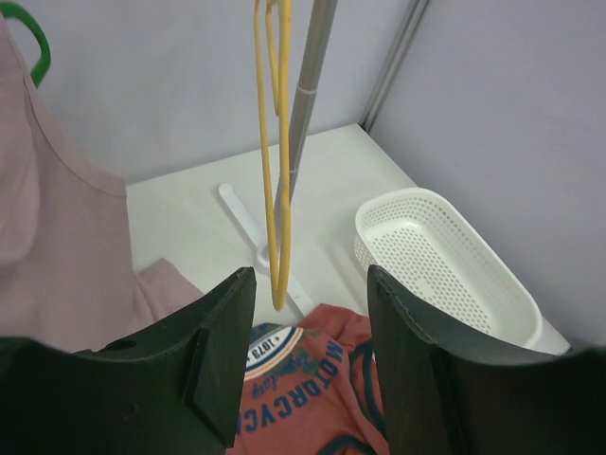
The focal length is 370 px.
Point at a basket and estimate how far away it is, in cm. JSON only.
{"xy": [411, 232], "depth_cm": 80.4}
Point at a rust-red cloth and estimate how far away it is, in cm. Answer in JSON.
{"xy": [310, 393], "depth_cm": 51.7}
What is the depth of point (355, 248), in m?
0.704
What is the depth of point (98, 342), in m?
0.402
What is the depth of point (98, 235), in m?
0.403
